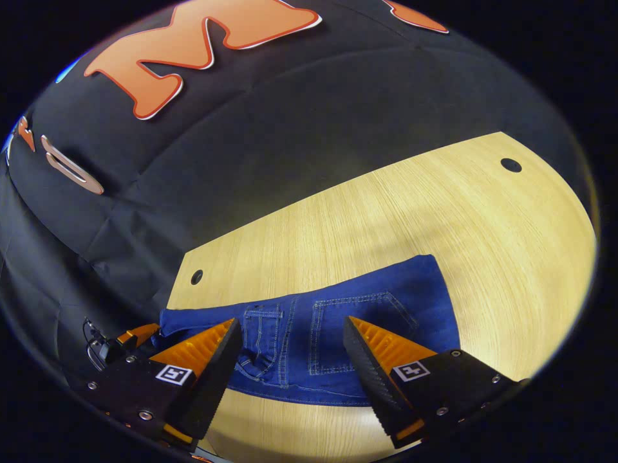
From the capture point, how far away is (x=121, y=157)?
28.3 centimetres

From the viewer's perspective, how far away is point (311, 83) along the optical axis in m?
0.249

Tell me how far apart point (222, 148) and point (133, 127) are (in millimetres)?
205

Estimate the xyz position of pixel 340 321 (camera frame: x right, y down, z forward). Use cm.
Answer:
(3.8, 11.7, 21.5)

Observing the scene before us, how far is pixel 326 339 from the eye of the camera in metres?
0.206

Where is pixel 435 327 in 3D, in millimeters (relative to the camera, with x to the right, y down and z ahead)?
(138, 112, 165)

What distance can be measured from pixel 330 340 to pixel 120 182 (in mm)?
590

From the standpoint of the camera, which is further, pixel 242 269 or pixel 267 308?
pixel 242 269

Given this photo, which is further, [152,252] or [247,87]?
[152,252]

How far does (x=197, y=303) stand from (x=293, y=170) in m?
0.445

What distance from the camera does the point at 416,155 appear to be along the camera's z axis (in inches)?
15.45

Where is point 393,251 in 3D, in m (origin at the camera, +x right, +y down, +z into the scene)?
(0.132, 0.035, 0.301)

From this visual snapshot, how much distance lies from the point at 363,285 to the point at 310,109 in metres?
0.320

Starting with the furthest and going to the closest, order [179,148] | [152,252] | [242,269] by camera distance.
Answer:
[152,252]
[242,269]
[179,148]

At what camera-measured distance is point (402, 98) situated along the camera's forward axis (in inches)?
10.71

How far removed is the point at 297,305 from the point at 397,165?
38.3 centimetres

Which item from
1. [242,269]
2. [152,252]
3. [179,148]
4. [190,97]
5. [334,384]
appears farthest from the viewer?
[152,252]

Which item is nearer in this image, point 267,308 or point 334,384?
point 334,384

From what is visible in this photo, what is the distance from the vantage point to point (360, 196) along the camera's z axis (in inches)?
16.17

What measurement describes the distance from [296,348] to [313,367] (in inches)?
1.40

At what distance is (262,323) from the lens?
263 mm

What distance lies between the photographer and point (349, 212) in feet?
1.307

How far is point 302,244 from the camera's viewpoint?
40.5 cm
